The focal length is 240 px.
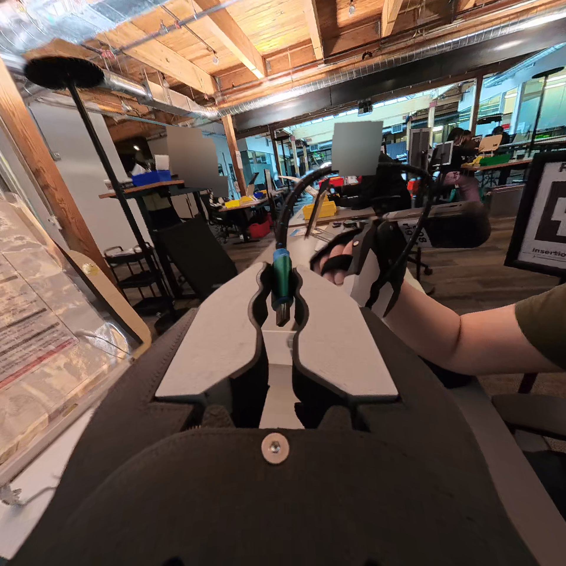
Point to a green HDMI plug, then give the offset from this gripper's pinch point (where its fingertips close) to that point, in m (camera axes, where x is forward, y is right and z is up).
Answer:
(282, 284), offset (-0.020, 0.000, -0.010)

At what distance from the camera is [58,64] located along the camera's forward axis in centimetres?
136.7

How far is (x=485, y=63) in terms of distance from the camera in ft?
14.542

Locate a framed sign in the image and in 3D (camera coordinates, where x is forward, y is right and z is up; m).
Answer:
(542, 214), at (0.619, 0.676, 0.179)

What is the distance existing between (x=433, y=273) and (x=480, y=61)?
5.101 metres

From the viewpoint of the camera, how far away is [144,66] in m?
4.221

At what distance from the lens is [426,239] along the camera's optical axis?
0.262 meters

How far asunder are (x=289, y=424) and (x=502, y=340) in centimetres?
35.6

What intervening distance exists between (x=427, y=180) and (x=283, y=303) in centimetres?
19.8

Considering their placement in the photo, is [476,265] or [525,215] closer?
[525,215]

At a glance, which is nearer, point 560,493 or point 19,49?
point 560,493

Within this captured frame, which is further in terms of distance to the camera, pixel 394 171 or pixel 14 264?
pixel 394 171

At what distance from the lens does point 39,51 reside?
288.4 centimetres

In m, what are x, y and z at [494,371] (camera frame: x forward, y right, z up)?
(0.375, 0.335, -0.140)

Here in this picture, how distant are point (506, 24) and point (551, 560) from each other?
22.206ft

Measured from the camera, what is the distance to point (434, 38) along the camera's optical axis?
4.204 metres

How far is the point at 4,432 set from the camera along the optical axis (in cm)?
27.7

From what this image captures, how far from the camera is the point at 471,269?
2.220m

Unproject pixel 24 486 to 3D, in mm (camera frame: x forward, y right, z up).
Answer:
(376, -410, -323)
